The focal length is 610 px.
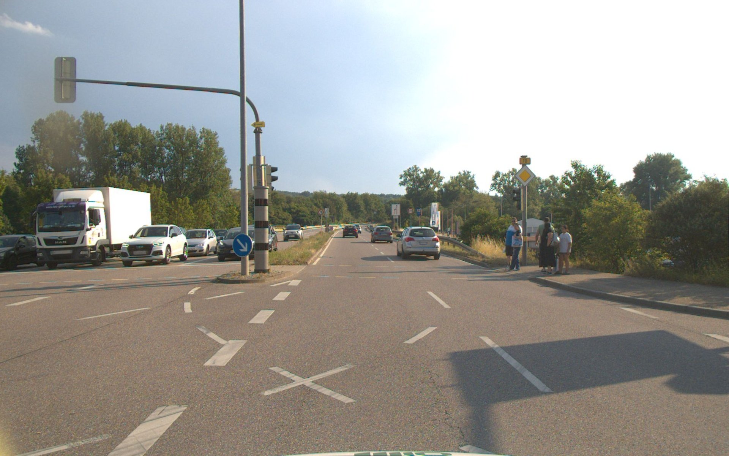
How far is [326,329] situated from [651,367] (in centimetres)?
440

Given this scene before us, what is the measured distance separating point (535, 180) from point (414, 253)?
299 inches

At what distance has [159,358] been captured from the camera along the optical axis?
273 inches

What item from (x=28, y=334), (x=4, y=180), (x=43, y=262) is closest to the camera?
(x=28, y=334)

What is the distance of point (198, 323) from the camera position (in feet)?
31.0

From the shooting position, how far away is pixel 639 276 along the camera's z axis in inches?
653

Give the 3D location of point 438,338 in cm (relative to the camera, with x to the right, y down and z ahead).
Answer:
(94, 150, 845)

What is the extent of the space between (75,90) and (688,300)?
17586mm

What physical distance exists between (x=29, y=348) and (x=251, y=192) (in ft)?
37.7

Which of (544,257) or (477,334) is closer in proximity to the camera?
(477,334)

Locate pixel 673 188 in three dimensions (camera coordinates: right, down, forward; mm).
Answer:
(8147, -915, 16469)

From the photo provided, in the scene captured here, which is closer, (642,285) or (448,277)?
(642,285)

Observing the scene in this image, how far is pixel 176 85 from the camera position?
18683 millimetres

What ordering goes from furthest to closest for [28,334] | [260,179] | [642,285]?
[260,179] > [642,285] > [28,334]

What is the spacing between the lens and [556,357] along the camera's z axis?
7240 mm

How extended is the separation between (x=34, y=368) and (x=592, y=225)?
19407 millimetres

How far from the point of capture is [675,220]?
15847 mm

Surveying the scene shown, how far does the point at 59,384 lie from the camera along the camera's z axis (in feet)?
19.0

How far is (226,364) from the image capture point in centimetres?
669

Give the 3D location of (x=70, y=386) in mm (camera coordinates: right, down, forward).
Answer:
(-2810, 1448, 5748)

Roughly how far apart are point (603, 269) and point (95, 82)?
17.1 meters

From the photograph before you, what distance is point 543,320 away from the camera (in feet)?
32.9
